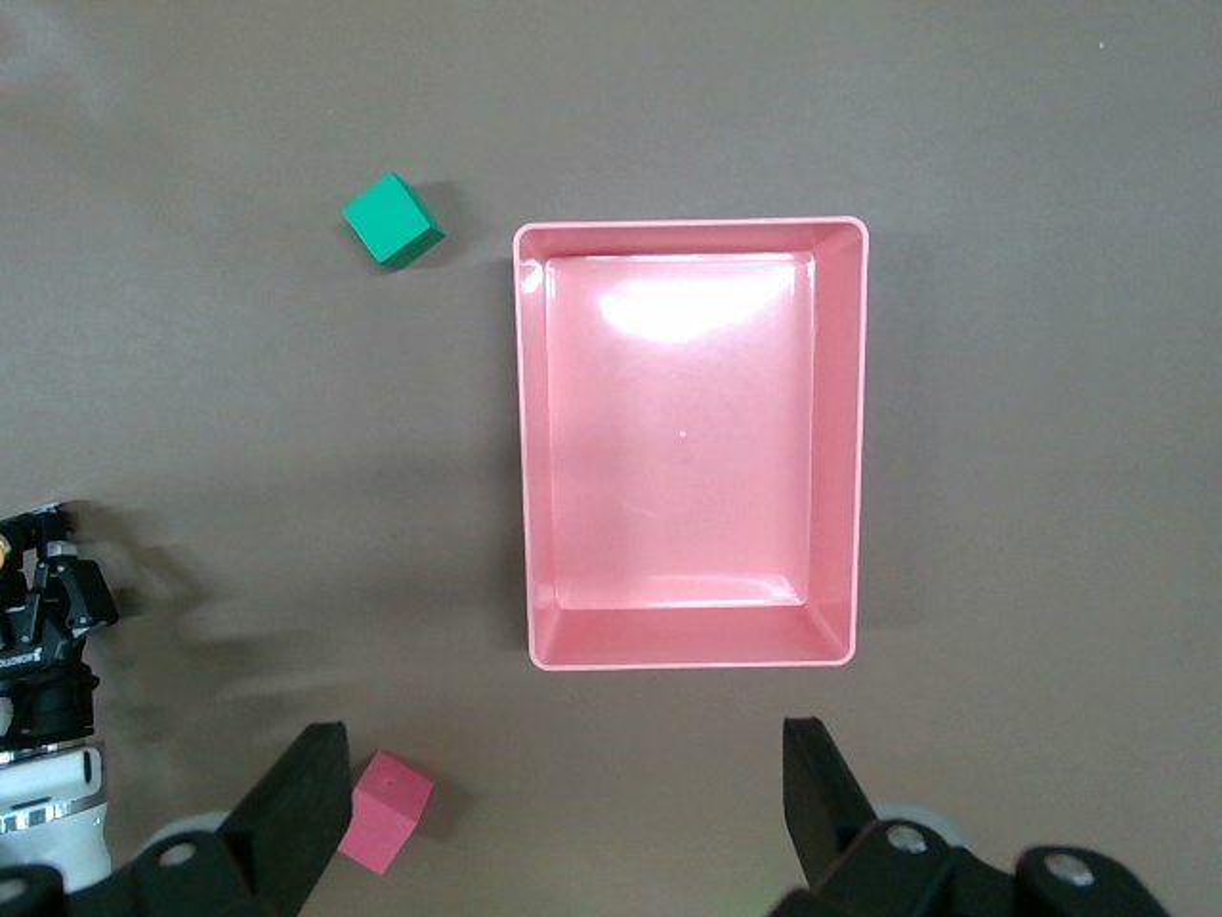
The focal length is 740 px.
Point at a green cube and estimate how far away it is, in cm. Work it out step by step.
Location: (388, 218)
Endpoints: (365, 243), (420, 202)
Apparent span = √((420 − 365)² + (243 − 202)²) = 69 px
Real span ≈ 5.2 cm
Distance = focal length × real span ÷ apparent span = 740 × 5.2 ÷ 69 = 55.8 cm
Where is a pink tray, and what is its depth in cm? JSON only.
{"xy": [694, 352], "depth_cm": 61.1}
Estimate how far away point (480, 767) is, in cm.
67.8
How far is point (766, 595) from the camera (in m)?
0.644
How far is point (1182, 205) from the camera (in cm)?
58.4
